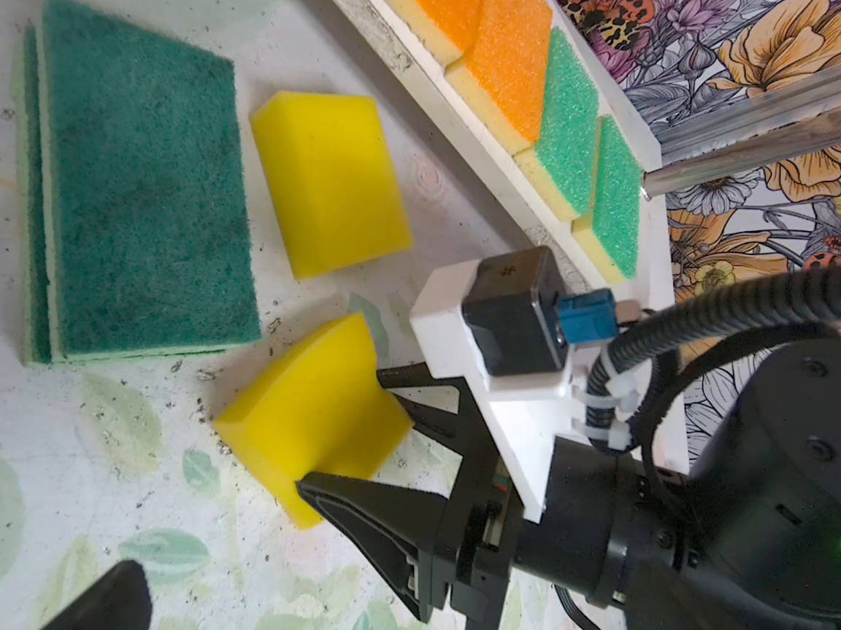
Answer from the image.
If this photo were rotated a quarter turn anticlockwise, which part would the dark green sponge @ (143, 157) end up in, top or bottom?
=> bottom
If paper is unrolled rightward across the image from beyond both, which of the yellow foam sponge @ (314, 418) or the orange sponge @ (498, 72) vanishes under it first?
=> the yellow foam sponge
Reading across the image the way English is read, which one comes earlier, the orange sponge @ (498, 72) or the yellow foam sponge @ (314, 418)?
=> the yellow foam sponge
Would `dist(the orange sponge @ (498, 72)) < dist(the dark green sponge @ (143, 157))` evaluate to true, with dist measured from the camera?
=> no
